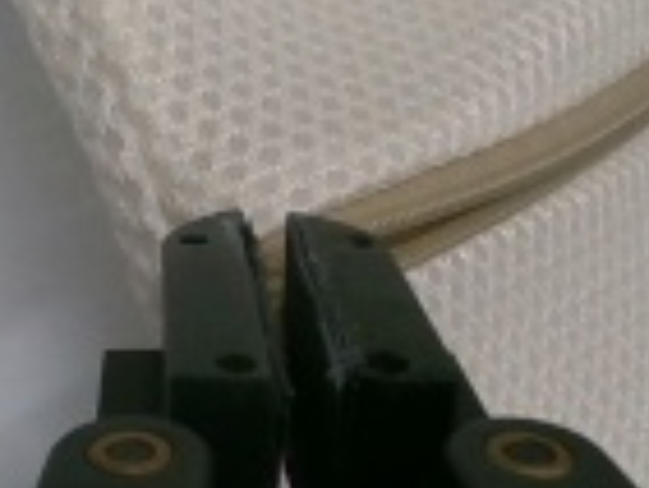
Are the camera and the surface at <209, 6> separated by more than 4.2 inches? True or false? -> True
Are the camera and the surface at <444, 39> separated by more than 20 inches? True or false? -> False
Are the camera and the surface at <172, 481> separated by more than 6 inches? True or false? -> False
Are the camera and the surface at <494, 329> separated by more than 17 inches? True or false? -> False
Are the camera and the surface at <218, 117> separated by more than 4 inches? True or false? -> True
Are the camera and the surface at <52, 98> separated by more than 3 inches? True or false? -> True
